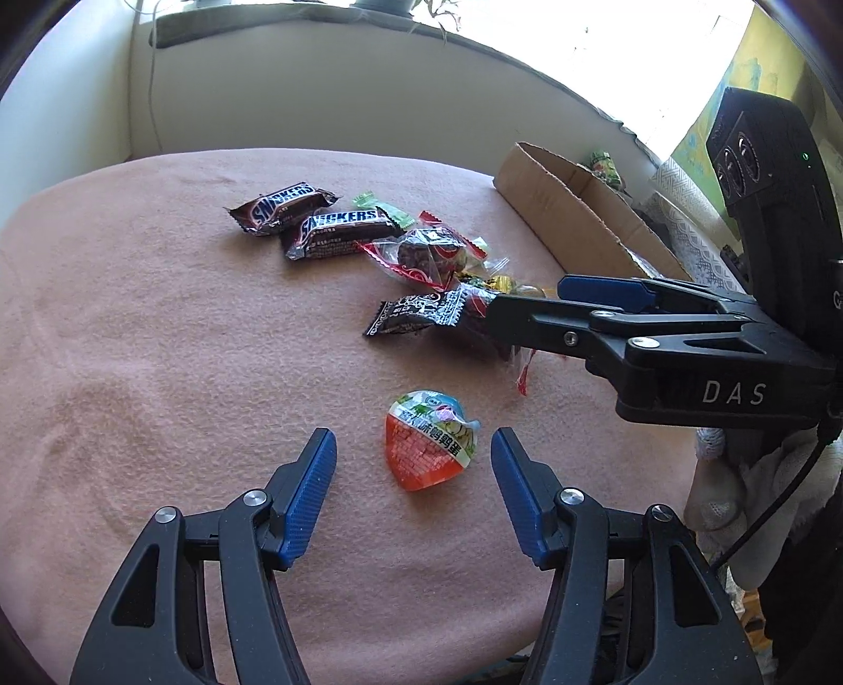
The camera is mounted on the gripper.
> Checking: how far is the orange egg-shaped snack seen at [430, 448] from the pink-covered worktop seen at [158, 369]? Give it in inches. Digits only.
5.1
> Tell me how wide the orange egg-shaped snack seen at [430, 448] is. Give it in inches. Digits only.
1.5
